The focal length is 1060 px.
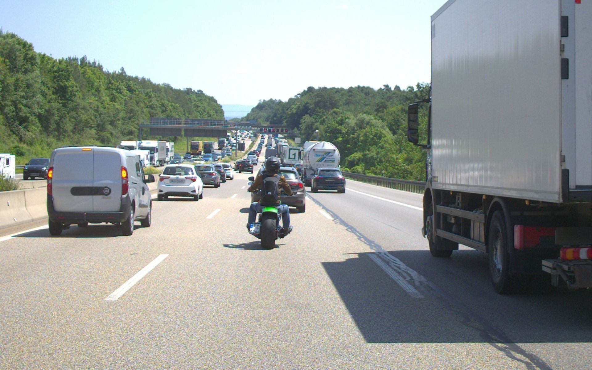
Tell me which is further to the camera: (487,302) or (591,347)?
(487,302)

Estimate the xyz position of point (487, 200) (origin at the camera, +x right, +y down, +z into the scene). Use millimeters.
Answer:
(2724, 274, 14861)

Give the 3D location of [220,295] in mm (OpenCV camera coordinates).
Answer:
(-861, 1344, 12465)

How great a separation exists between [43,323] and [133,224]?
1159 centimetres

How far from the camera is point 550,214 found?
11.5 meters

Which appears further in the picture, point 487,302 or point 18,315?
point 487,302

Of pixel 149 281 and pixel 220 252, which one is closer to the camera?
pixel 149 281

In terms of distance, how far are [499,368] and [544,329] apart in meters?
2.15

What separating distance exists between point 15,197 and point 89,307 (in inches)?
584

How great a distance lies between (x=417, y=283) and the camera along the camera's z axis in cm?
1381

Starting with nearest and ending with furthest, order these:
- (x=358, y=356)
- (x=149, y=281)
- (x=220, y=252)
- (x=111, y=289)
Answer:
(x=358, y=356), (x=111, y=289), (x=149, y=281), (x=220, y=252)

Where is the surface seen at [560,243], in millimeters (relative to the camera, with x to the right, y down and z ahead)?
(2767, 640, 10969)

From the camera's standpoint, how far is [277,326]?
33.7ft

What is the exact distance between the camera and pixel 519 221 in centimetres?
1191

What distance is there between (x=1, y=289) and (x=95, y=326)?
3376 millimetres

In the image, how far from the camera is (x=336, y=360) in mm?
8372

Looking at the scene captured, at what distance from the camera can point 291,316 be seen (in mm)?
10744

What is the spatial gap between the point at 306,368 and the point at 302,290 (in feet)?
16.6

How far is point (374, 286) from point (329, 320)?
2990mm

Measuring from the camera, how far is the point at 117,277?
46.6 feet

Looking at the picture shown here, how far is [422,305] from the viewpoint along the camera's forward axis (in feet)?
38.3

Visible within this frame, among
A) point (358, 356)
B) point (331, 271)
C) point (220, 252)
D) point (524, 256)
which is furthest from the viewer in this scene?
point (220, 252)

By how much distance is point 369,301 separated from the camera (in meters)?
12.0
